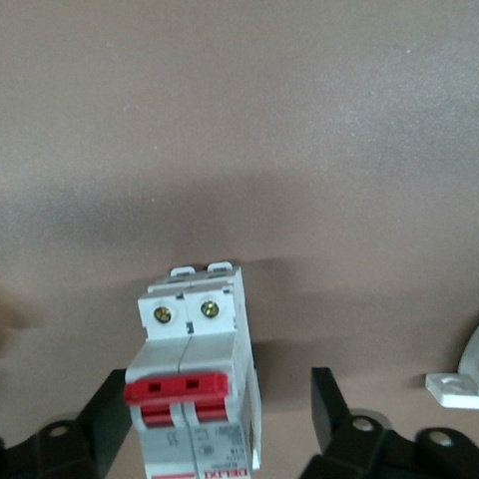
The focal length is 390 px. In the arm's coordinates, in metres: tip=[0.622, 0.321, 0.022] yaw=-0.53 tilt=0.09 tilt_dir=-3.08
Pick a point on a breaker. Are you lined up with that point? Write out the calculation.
Breaker: pixel (192, 391)
Where the gripper would land: (221, 381)
Offset right in the image: about -0.003 m
Offset up in the image: about 0.021 m (measured parallel to the ground, though from here the point appears below the landing spot)
Image right, in the arm's axes = (cos(yaw), sin(yaw)) = (cos(-0.53), sin(-0.53)) = (0.863, -0.506)
Image up, in the arm's axes = (-sin(yaw), cos(yaw)) = (0.506, 0.863)
Move = offset right * image right + offset up * image up = -0.003 * (0.863, -0.506) + 0.021 * (0.506, 0.863) = (0.008, 0.020) m
Goal = tip + move = (0.622, 0.321) + (0.008, 0.020) = (0.630, 0.341) m
Length of the move = sqrt(0.008^2 + 0.020^2) = 0.022 m
Lined up (within 0.02 m)? 0.022 >= 0.02, so no
